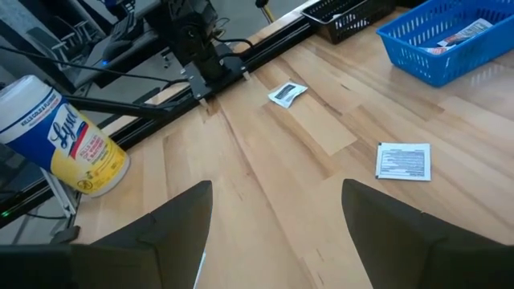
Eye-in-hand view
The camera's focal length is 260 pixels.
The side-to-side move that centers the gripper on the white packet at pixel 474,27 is 29.1 centimeters right.
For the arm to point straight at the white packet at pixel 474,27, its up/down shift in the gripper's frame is 8.4 centimeters up.
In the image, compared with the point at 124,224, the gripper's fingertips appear higher.
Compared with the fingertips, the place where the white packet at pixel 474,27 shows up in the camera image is higher.
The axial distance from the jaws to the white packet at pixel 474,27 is 29.4 centimeters.
